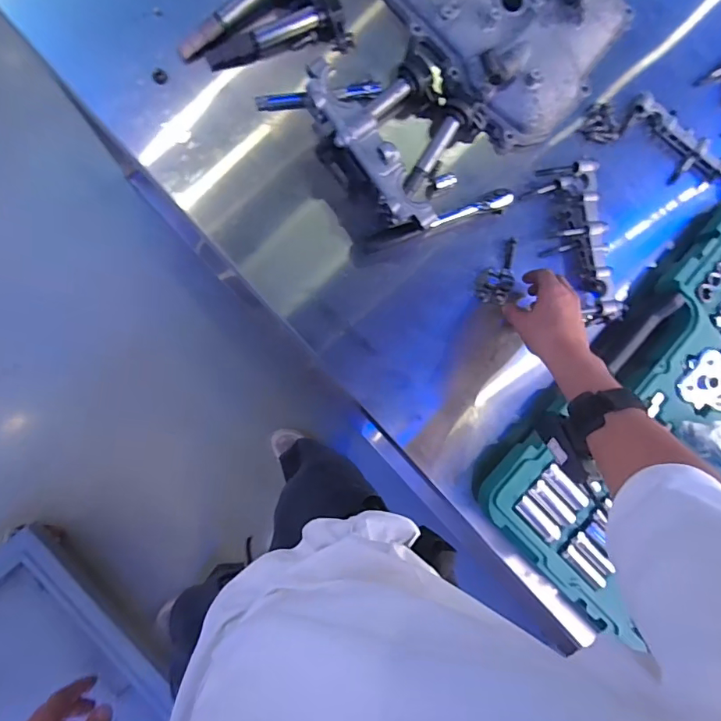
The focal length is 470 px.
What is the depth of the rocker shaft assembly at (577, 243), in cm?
59.6
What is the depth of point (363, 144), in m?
0.51
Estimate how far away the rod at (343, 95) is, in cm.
53.8
